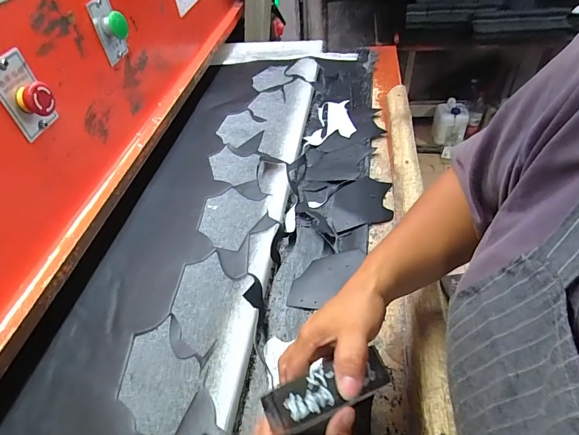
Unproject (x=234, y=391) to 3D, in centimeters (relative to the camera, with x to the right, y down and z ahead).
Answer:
(-6.2, 19.5, 41.3)

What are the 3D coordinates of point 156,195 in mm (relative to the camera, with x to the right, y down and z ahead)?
(-240, -40, 666)

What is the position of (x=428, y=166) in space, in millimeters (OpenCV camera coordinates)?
(810, -298, 2147)

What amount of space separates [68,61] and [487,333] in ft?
1.866

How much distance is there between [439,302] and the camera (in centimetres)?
44.4

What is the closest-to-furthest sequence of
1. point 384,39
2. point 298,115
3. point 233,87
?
point 298,115 < point 233,87 < point 384,39

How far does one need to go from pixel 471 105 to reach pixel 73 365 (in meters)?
2.183

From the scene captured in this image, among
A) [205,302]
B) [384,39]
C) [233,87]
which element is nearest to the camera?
[205,302]

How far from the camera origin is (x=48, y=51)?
0.459m

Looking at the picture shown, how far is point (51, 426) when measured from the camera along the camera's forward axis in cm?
39.7

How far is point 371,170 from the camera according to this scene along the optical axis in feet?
2.254

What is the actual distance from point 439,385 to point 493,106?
7.239 feet

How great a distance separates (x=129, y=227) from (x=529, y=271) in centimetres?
56.8

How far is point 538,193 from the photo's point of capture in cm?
24.4

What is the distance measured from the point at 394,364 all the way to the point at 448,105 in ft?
6.775

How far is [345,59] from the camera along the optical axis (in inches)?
39.11

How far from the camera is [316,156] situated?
2.451 ft

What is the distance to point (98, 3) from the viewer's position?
539 millimetres

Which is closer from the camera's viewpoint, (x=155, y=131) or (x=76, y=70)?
(x=76, y=70)

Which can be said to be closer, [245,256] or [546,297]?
[546,297]

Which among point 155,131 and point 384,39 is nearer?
point 155,131

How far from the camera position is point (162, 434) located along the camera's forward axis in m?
0.388

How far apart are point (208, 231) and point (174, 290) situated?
0.112 metres
